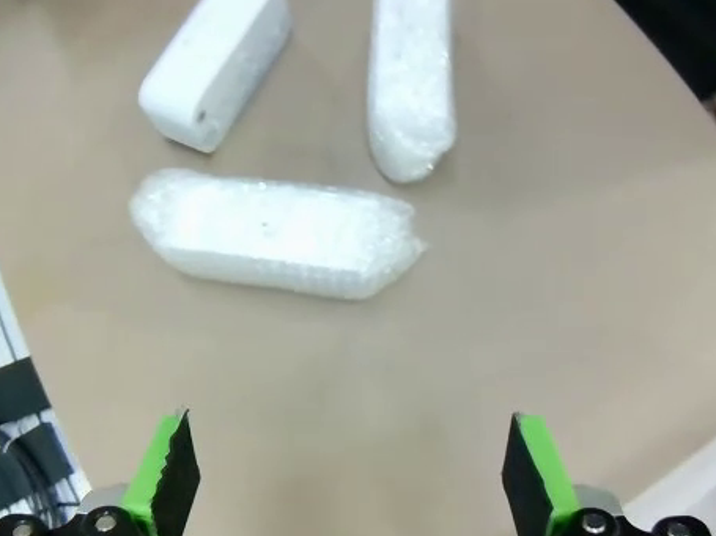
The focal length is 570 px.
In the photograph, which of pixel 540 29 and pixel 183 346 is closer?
pixel 183 346

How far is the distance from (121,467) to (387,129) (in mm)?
301

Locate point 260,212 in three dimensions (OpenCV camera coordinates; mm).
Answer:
(-58, -33, 333)

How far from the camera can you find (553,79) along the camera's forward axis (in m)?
0.443

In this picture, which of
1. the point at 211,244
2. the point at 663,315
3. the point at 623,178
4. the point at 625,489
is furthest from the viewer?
the point at 623,178

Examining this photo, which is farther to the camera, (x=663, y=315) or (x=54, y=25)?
(x=54, y=25)

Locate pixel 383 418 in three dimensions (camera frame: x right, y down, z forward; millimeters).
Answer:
(18, 103, 380)

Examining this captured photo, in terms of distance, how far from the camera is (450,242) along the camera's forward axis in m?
0.410

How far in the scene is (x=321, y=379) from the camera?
38.8 cm

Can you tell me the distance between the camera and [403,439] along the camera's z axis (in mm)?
377

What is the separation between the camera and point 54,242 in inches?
16.25

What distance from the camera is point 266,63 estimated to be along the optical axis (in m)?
0.434

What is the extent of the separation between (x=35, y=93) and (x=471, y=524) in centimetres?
51.2

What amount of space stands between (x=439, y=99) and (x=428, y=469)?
246mm

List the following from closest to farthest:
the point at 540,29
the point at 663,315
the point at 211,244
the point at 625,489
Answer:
1. the point at 211,244
2. the point at 625,489
3. the point at 663,315
4. the point at 540,29

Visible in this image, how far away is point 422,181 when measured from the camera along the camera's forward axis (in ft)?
1.382

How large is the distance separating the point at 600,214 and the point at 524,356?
0.127 metres

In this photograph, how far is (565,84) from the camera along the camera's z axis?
441mm

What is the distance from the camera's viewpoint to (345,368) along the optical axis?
0.389 metres

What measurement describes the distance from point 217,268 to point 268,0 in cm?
20.0

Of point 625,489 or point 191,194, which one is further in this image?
point 625,489

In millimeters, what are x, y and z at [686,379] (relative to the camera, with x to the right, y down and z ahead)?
(254, 85, 383)

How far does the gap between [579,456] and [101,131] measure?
1.491 ft
